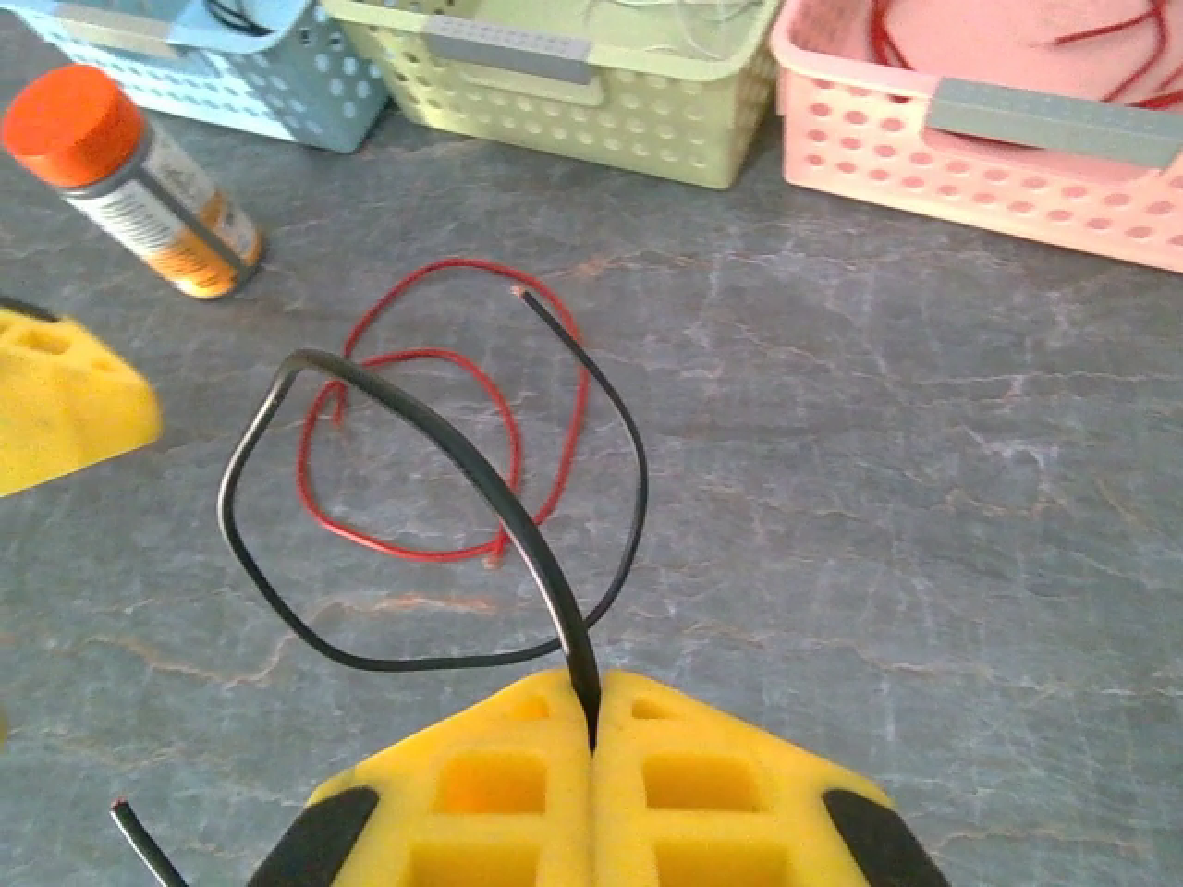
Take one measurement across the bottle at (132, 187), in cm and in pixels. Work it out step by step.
Actual span ~ 4.9 cm
Endpoints: (98, 222), (175, 145)
Span in the image = sqrt((175 - 98)**2 + (222 - 145)**2) = 109 px
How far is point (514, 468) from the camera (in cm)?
31.9
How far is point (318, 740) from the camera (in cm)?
29.4
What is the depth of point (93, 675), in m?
0.322
